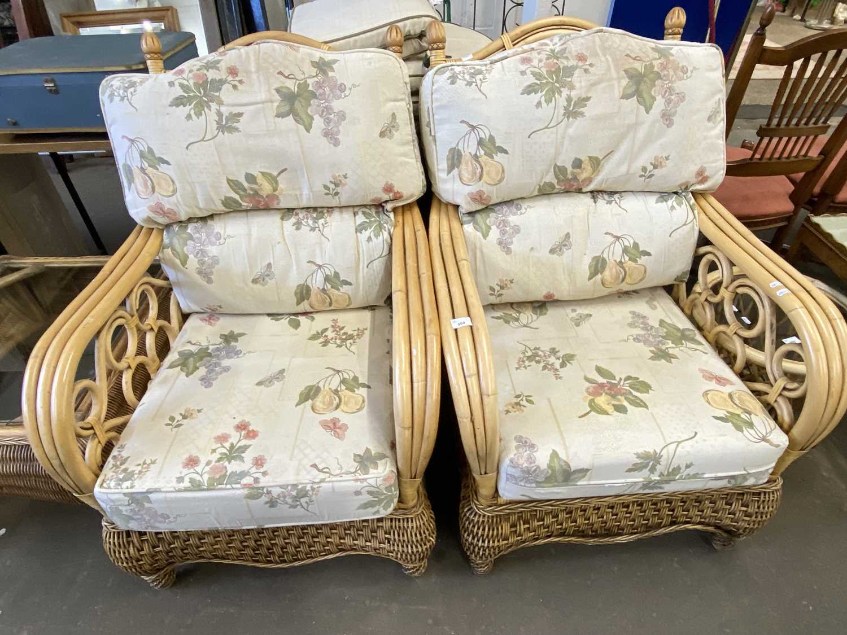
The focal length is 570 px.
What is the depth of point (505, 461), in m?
1.082
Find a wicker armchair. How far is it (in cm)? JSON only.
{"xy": [252, 397], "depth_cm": 119.0}
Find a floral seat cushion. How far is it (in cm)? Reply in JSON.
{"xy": [259, 427], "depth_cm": 113.4}
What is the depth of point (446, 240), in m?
1.267
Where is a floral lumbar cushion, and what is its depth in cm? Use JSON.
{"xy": [265, 133], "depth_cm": 119.5}
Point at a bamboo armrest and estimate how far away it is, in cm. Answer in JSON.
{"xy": [414, 350], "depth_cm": 102.4}
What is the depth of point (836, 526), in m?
1.409
